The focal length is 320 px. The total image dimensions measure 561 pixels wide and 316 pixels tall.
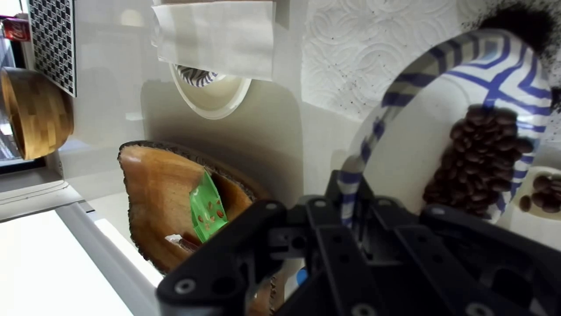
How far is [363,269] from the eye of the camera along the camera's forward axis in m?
0.080

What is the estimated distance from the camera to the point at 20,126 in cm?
103.3

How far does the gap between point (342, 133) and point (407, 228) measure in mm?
243

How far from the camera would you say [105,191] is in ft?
3.260

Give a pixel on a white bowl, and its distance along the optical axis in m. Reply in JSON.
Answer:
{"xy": [403, 145], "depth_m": 0.296}

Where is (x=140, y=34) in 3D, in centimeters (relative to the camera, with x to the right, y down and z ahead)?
(-26.9, -23.5, 60.7)

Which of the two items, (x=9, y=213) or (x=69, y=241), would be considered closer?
(x=69, y=241)

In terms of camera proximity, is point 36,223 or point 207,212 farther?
point 36,223

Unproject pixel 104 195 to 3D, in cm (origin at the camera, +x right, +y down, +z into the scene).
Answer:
(-55.9, 11.2, 100.9)

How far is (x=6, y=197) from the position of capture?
127.4 cm

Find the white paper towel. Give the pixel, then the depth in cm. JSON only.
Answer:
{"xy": [342, 57], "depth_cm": 32.0}

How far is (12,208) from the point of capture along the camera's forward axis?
4.160ft

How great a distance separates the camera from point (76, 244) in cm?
110.3

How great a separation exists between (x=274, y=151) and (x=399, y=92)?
289mm

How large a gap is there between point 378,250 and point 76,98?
1.136 m

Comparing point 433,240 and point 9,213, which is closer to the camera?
point 433,240

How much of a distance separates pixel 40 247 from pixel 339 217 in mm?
1334

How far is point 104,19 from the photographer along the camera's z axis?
0.718 m

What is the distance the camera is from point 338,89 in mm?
331
